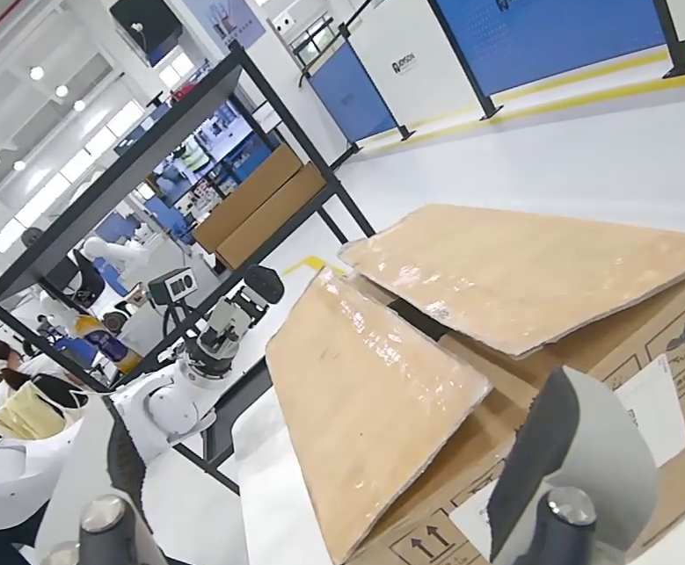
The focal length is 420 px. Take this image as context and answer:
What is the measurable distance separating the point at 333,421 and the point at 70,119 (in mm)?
6091

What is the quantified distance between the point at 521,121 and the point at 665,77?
33.26 inches

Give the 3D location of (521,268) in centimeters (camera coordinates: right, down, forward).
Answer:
(10.9, -0.6, 26.2)

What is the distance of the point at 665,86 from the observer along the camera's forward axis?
2000 millimetres

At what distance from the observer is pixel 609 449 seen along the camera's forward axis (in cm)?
7.6

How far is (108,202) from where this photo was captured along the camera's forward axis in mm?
971

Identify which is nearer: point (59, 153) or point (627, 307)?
point (627, 307)

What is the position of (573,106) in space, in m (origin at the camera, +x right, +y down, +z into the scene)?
(1.287, -0.969, 2.476)

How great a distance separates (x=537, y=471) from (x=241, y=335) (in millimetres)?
521

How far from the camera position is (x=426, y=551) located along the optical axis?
197 millimetres

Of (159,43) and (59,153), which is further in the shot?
(59,153)

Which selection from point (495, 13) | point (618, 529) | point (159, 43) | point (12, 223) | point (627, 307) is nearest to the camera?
point (618, 529)

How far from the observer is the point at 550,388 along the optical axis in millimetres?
95

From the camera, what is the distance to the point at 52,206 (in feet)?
16.30

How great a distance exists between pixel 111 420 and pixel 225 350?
1.593 feet

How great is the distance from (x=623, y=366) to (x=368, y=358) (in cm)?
15.3

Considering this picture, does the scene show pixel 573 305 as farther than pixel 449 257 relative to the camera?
No

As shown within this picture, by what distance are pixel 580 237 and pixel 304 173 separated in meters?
0.84

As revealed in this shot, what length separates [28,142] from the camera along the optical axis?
5.04m

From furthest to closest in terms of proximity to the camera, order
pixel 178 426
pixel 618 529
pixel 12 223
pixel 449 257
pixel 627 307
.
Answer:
pixel 12 223
pixel 178 426
pixel 449 257
pixel 627 307
pixel 618 529

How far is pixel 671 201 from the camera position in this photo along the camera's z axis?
1.39 meters

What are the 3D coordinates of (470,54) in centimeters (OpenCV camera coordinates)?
(85.3, -149.8, 303.1)

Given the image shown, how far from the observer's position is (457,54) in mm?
3095
